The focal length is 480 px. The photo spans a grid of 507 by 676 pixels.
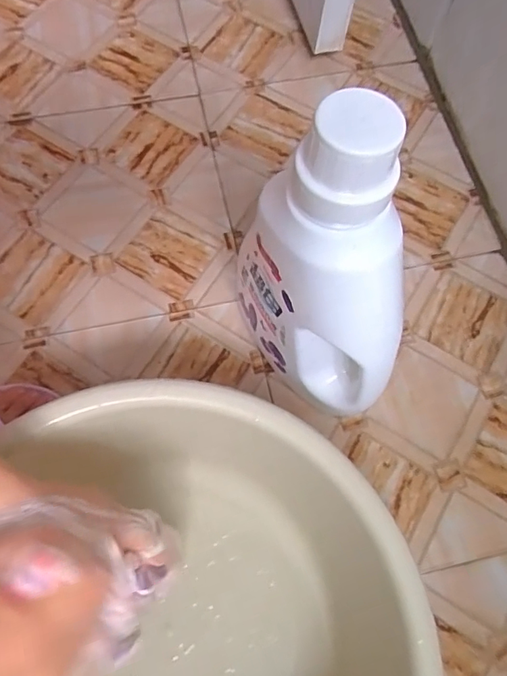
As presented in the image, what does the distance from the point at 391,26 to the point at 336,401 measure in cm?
55.3

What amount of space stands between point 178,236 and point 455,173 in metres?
0.34

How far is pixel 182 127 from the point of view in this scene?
601mm

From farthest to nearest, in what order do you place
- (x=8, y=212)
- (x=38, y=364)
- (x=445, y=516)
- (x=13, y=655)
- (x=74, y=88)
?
(x=74, y=88), (x=8, y=212), (x=38, y=364), (x=445, y=516), (x=13, y=655)

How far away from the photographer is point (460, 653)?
0.41m

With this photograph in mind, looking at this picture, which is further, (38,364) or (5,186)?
(5,186)

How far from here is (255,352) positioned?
506mm

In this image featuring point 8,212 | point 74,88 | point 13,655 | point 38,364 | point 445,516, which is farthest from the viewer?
point 74,88

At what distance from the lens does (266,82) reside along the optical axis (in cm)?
63.2

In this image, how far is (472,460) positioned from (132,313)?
1.228ft

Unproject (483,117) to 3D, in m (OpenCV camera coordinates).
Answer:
(0.263, -0.251, 0.552)

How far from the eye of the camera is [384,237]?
0.944 ft

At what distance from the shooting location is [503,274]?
544 mm

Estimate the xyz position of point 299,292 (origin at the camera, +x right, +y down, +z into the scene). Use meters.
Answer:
(0.031, -0.031, 0.330)

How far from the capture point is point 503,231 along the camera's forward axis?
553mm

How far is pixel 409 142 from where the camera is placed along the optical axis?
1.930 feet

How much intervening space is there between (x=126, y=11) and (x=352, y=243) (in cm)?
60.0

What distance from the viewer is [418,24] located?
24.99 inches

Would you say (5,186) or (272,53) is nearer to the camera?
(5,186)

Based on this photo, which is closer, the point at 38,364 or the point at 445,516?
the point at 445,516

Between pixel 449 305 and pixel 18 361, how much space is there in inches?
18.08

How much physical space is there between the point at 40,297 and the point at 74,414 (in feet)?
0.72

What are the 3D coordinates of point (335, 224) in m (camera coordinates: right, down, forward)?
(0.047, -0.065, 0.276)
